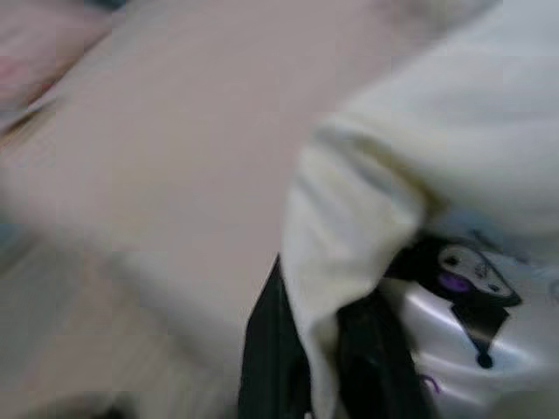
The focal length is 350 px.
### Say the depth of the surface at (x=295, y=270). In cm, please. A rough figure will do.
7 centimeters.

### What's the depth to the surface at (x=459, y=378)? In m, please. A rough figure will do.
0.07 meters.

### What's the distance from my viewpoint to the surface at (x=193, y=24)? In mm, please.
844 millimeters.

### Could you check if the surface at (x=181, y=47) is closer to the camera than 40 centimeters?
No.

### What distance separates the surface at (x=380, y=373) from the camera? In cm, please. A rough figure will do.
6 centimeters.

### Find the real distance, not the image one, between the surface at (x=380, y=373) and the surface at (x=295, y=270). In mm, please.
24 millimeters.

